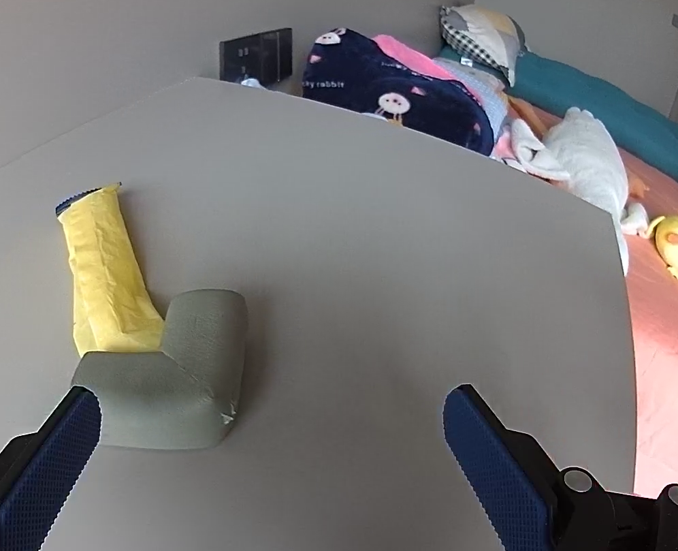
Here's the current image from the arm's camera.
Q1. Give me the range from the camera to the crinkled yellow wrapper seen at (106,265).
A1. It's about 6.8 inches away.

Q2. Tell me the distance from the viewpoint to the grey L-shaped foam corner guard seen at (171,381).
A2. Depth: 4.9 inches.

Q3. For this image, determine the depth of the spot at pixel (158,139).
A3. Approximately 12.7 inches.

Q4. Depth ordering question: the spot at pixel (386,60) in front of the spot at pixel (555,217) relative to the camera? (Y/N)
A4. N

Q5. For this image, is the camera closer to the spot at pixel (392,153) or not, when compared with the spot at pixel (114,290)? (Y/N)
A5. N

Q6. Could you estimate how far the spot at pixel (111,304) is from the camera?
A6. It's about 6.2 inches away.

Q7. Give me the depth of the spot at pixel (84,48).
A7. It's roughly 11.8 inches from the lens.

